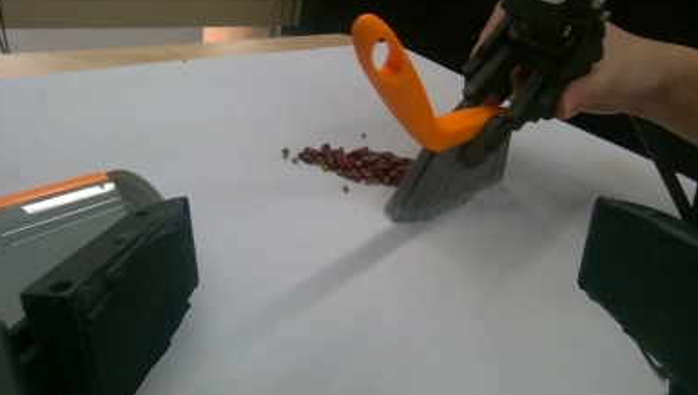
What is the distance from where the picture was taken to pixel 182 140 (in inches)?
12.23

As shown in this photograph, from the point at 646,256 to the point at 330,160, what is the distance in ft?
0.901

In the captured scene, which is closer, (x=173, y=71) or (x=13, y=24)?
(x=173, y=71)

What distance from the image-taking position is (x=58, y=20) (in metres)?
1.245

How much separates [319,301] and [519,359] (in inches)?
4.51

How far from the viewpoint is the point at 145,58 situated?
1.498 ft

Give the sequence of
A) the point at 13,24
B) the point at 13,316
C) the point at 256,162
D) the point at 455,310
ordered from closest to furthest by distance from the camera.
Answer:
the point at 13,316, the point at 455,310, the point at 256,162, the point at 13,24

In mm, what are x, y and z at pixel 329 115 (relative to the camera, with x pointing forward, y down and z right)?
(412, -86, -21)

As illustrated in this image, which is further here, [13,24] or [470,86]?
[13,24]

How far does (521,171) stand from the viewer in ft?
1.345

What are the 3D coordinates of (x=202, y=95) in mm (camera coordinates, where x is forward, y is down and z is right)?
(382, -100, -143)

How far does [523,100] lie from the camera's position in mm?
277

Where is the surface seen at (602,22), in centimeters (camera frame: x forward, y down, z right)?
(26.4, -11.7, 17.0)

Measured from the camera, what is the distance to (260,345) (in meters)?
0.186

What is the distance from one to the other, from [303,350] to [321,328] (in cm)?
1.6

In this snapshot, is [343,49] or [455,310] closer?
[455,310]

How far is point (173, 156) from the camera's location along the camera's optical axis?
0.957 ft

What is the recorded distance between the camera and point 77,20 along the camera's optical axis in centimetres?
127.4

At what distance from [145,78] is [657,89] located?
45.1 centimetres

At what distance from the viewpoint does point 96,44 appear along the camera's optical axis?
52.91 inches

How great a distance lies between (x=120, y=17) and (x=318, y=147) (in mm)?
1377

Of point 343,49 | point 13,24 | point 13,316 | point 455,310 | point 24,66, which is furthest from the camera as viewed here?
point 13,24
